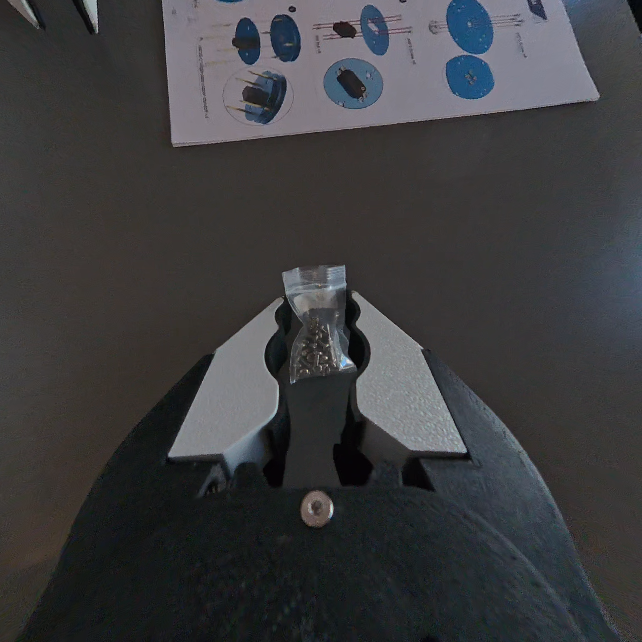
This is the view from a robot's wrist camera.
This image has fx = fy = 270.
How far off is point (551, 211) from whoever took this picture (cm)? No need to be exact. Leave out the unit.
17
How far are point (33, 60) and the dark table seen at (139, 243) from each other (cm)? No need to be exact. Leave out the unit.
15
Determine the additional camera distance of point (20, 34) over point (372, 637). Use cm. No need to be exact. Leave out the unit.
14
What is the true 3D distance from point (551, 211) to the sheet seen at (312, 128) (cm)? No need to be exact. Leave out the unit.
16
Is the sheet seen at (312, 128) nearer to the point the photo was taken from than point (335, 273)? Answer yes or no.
no
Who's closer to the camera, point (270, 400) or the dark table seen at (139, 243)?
point (270, 400)
